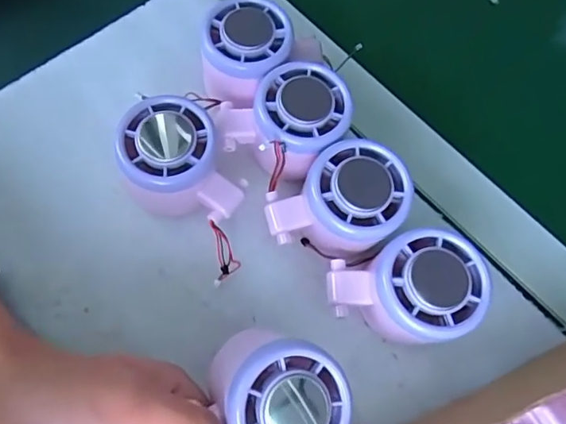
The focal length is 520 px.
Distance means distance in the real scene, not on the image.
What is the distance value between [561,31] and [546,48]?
0.66 inches

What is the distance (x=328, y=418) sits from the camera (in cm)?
23.7

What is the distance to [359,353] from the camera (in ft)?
1.01

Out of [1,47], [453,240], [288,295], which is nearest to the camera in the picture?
[453,240]

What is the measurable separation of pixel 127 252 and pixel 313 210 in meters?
0.11

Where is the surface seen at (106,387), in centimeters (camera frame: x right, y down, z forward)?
(-7.4, 7.4, 21.8)

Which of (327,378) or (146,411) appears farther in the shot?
(327,378)

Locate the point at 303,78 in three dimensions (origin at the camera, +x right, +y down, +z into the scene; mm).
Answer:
(11, -76, 295)

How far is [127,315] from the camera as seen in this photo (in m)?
0.30

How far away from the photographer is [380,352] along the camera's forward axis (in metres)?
0.31

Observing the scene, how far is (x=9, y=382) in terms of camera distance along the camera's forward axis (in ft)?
0.71

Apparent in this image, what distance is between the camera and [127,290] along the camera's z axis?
301mm

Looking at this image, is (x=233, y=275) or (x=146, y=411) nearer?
(x=146, y=411)

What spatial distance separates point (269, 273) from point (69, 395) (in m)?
0.13

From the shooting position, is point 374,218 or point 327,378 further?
point 374,218

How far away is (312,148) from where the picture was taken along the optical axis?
288 mm

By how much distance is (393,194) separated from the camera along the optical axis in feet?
0.92

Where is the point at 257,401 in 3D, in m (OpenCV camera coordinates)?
(-0.011, 0.081, 0.228)

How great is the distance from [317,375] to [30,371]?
12.6 centimetres

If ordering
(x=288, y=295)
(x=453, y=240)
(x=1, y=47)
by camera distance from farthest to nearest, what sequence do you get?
(x=1, y=47), (x=288, y=295), (x=453, y=240)

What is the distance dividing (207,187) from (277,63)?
8.2cm

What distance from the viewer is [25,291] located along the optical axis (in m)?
0.29

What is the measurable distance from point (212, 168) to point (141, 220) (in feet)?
0.20
